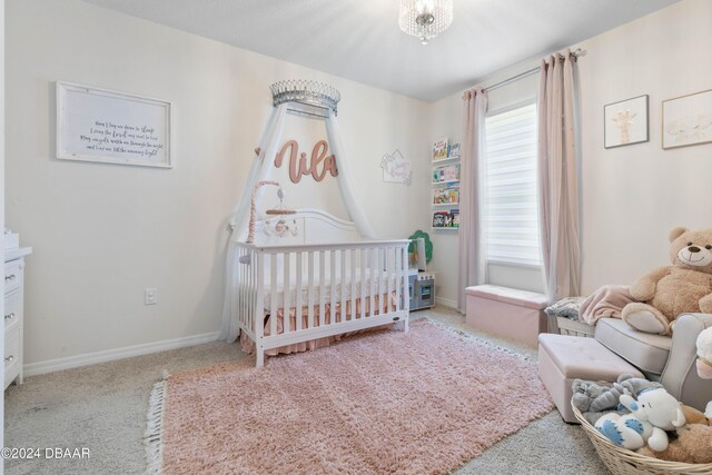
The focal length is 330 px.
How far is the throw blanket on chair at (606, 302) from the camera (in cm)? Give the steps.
Edges: (578, 315), (634, 299)
Real span ≈ 34.6 cm
Span in pixels = √((634 − 578)² + (315 − 299)²) = 58 px
Depth = focal length × real span ÷ span in pixels = 330 × 34.6 ÷ 58 = 196.9 cm
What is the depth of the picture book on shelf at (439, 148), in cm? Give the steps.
Edges: (440, 139), (440, 160)
Real span ≈ 24.6 cm
Span in pixels = 160 − 139 = 21 px
Depth = focal length × real span ÷ span in pixels = 330 × 24.6 ÷ 21 = 386.6 cm
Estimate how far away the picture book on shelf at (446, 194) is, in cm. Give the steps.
Edges: (432, 195), (459, 195)
Real span ≈ 30.2 cm
Span in pixels = 459 − 432 = 27 px
Depth = focal length × real span ÷ span in pixels = 330 × 30.2 ÷ 27 = 369.1 cm
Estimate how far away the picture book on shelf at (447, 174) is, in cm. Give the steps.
Edges: (432, 174), (459, 172)
Real span ≈ 31.1 cm
Span in pixels = √((459 − 432)² + (174 − 172)²) = 27 px
Depth = focal length × real span ÷ span in pixels = 330 × 31.1 ÷ 27 = 380.1 cm
